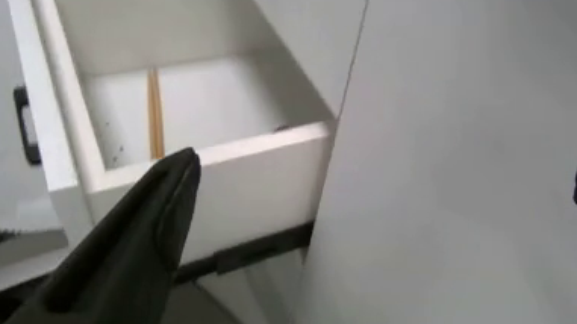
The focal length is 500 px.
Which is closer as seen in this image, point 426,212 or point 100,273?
point 100,273

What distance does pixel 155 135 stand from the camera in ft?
2.009

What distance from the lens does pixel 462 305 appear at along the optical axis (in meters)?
0.290

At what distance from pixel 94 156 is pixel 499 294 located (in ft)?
1.015

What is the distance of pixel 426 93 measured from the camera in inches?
10.89

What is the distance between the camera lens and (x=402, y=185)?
0.322 m

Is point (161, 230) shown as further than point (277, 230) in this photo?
No

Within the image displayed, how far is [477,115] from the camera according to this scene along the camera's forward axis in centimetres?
24.1

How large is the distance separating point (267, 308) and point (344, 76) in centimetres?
48.3

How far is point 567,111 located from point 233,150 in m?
0.271

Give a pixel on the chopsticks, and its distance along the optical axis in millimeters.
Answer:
(153,115), 632 millimeters

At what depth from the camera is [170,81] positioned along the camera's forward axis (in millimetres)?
672

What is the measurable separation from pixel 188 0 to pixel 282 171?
1.012 ft

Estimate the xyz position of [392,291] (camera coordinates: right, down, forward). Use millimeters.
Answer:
(79, 100, 368)

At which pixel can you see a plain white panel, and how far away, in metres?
[482,132], 0.240 metres

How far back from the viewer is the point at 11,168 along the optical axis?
105.9 centimetres

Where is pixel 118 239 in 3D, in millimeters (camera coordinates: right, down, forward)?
(-32, 15, 97)

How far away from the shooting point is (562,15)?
18.4cm

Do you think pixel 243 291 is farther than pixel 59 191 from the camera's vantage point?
Yes
